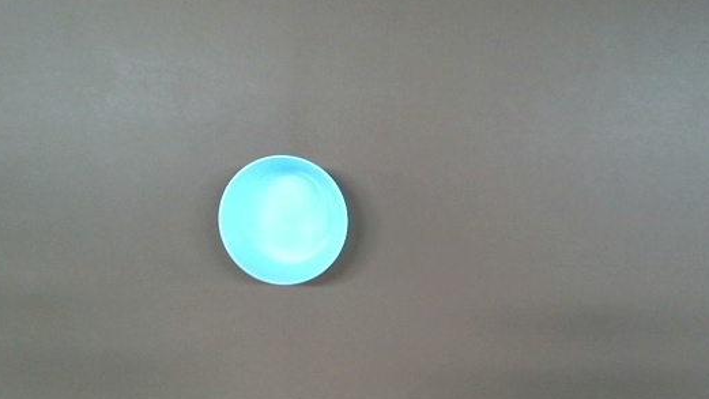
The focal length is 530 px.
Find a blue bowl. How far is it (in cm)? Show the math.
Location: (283, 219)
Edges: (218, 219), (347, 219)
Span in the image = 347 - 218 = 129 px
True span: about 12.1 cm
Distance = focal length * true span / span in the image = 530 * 12.1 / 129 = 49.7 cm
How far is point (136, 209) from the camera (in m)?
0.531
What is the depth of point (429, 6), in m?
0.489
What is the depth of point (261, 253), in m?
0.523
